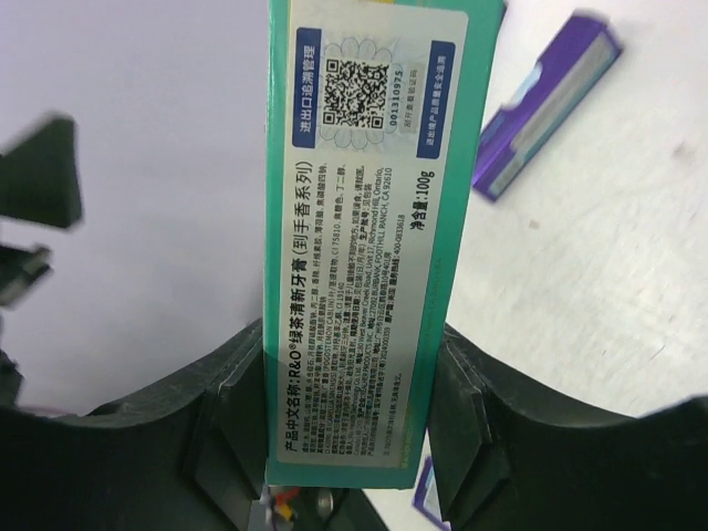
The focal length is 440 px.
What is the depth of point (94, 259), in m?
0.655
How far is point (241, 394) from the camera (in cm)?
8.0
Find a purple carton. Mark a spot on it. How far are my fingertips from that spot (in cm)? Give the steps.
Where the fingertips would meet: at (343, 318), depth ≈ 14.9 cm
Purple carton: at (583, 49), depth ≈ 38.9 cm
Forward = object depth - fingertip depth = 38.9 - 14.9 = 24.0 cm
Right of the fingertips ≈ 21.3 cm
Down from the fingertips ≈ -21.3 cm
Total distance = sqrt(forward^2 + right^2 + down^2) = sqrt(24.0^2 + 21.3^2 + (-21.3)^2) = 38.5 cm
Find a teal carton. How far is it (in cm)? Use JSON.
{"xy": [379, 82], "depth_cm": 8.9}
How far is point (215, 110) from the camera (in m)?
0.659
